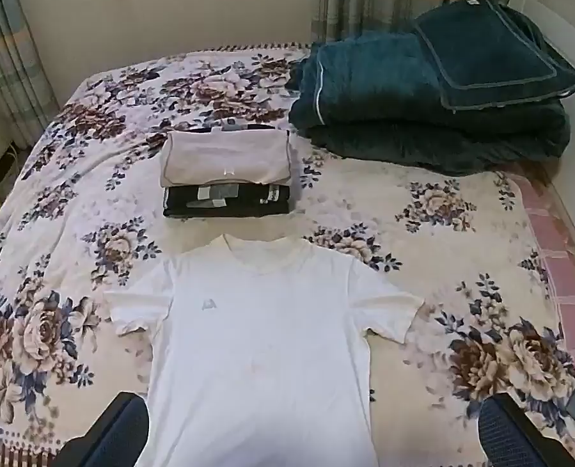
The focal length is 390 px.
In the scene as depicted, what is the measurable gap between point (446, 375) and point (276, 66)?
1.25m

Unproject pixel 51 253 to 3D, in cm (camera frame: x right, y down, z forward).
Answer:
(-64.6, 3.5, 93.1)

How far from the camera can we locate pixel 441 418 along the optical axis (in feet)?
2.10

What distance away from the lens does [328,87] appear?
3.413ft

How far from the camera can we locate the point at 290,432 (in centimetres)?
63.1

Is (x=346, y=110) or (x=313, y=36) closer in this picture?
(x=346, y=110)

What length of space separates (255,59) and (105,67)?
37.46 inches

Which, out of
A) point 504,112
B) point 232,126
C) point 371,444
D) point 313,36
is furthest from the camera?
point 313,36

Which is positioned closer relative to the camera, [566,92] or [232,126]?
[566,92]

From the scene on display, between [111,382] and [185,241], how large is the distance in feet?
1.24

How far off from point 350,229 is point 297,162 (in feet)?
0.92

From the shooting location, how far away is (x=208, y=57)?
5.032 ft

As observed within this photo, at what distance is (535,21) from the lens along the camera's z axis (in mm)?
1168

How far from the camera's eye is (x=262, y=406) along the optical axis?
0.66 meters

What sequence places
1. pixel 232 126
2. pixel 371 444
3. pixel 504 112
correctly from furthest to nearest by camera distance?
pixel 232 126 > pixel 504 112 > pixel 371 444

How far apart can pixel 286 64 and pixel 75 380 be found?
4.280 feet

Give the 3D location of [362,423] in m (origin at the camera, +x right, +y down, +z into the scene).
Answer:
(0.134, 0.341, 0.637)

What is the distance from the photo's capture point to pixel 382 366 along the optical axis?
71.6 cm

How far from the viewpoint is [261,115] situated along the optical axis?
122.9cm

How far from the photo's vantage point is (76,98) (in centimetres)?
147.3

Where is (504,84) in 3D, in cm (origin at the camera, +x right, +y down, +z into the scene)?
(54.1, -39.7, 83.9)

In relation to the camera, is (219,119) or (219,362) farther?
(219,119)

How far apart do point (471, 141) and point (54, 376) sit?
3.909 ft
